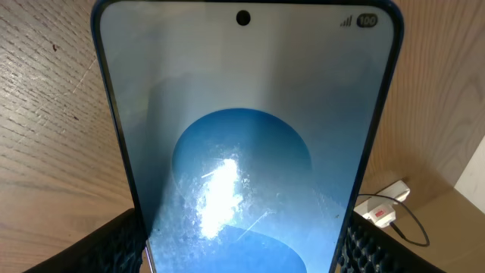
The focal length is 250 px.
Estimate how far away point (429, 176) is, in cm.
62.9
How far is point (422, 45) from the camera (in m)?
0.249
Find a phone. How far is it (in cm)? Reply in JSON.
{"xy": [248, 80], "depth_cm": 6.7}
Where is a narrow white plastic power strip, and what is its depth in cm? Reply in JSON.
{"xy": [376, 211], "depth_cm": 51.9}
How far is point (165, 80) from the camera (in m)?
0.068
